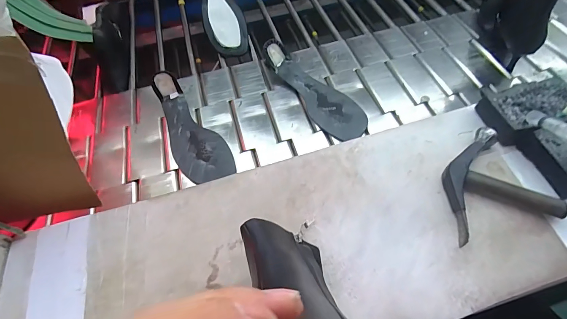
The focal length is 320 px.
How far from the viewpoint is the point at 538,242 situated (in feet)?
1.232

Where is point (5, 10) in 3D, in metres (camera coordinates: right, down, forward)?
(-0.298, -0.159, 0.347)

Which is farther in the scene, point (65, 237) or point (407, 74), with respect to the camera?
point (407, 74)

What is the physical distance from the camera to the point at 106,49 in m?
0.626

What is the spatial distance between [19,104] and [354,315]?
41.4 centimetres

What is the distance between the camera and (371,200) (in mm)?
416

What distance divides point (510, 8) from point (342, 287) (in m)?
0.550

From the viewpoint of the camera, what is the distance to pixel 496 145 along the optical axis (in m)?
0.449

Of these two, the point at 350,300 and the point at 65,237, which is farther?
the point at 65,237

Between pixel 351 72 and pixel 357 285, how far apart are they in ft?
1.398

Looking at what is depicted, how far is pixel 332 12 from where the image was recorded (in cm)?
114.3

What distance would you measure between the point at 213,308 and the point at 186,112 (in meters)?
0.536

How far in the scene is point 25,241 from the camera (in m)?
0.407

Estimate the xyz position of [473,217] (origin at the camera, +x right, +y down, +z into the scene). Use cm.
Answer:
(22.7, 7.0, 38.6)

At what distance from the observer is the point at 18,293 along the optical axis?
36.9cm

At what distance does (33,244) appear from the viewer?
0.406 m

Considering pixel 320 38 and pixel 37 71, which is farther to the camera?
pixel 320 38

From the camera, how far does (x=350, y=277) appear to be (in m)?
0.367

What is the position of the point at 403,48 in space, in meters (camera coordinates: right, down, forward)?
(0.249, -0.231, 0.671)

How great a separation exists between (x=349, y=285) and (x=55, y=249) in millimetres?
360

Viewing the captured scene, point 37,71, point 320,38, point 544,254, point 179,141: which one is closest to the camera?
point 37,71

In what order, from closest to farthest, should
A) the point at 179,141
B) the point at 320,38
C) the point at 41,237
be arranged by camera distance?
the point at 41,237 < the point at 179,141 < the point at 320,38

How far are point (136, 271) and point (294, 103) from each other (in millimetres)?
373
